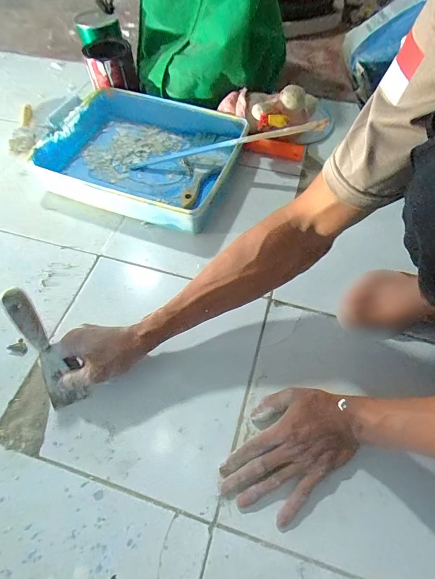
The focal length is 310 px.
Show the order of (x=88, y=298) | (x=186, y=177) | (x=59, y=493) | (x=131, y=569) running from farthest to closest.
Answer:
(x=186, y=177) → (x=88, y=298) → (x=59, y=493) → (x=131, y=569)

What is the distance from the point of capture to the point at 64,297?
1.626ft

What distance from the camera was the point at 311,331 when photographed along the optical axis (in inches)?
18.32

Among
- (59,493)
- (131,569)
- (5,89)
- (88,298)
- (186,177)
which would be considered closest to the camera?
(131,569)

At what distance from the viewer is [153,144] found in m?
0.67

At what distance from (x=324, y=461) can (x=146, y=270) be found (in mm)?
374

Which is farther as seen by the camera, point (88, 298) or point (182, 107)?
point (182, 107)

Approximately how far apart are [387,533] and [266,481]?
0.476 ft

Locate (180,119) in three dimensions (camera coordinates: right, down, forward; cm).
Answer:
(-7.8, -36.4, 65.2)

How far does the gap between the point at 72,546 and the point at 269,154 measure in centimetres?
70.3

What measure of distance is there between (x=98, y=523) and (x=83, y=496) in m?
0.03

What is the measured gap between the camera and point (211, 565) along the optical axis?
0.33 metres

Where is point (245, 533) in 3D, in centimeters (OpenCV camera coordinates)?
(3.1, 27.5, 34.7)

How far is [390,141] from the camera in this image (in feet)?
0.80

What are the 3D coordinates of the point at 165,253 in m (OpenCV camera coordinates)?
(-0.093, -0.064, 0.544)

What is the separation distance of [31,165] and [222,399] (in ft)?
1.75

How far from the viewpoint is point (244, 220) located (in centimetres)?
58.6

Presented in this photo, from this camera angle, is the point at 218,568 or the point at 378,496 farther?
the point at 378,496

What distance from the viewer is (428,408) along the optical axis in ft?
0.98

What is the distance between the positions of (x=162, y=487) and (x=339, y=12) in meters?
1.27

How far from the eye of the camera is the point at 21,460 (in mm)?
382

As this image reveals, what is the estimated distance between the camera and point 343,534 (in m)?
0.35

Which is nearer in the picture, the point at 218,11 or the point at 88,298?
the point at 88,298
